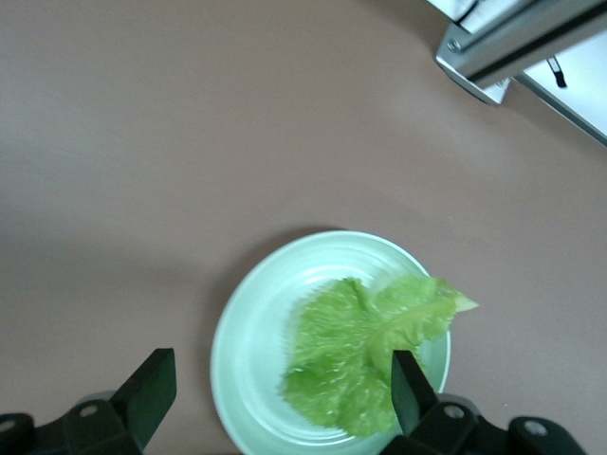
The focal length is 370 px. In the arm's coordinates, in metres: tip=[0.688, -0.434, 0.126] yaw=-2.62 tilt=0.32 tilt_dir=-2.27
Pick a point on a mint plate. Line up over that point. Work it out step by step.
Mint plate: pixel (252, 341)
Where the gripper would land: (247, 319)
Gap right in the picture ≈ 0.005 m
Gap up in the picture ≈ -0.018 m
Picture right, in the arm's axes = (cos(yaw), sin(yaw)) = (cos(-2.62), sin(-2.62)) = (-0.867, -0.498)
Picture up, in the arm's axes = (-sin(yaw), cos(yaw)) = (0.498, -0.867)
Move = gap right * picture right + gap up * picture up = 0.005 * (-0.867, -0.498) + (-0.018) * (0.498, -0.867) = (-0.013, 0.013) m
Goal = tip + move = (0.688, -0.434) + (-0.013, 0.013) = (0.675, -0.421) m
Distance to move = sqrt((-0.013)^2 + 0.013^2) = 0.018 m
Lined up already (within 0.02 m)? 0.018 < 0.02, so yes
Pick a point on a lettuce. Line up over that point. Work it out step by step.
Lettuce: pixel (365, 346)
Where the gripper would land: (247, 319)
Gap right in the picture ≈ 0.096 m
Gap up in the picture ≈ -0.030 m
Picture right, in the arm's axes = (cos(yaw), sin(yaw)) = (cos(-2.62), sin(-2.62)) = (-0.867, -0.498)
Picture up, in the arm's axes = (-sin(yaw), cos(yaw)) = (0.498, -0.867)
Move = gap right * picture right + gap up * picture up = 0.096 * (-0.867, -0.498) + (-0.030) * (0.498, -0.867) = (-0.098, -0.022) m
Goal = tip + move = (0.688, -0.434) + (-0.098, -0.022) = (0.590, -0.456) m
Distance to move = sqrt((-0.098)^2 + (-0.022)^2) = 0.100 m
Lined up already (within 0.02 m)? 0.100 >= 0.02, so no
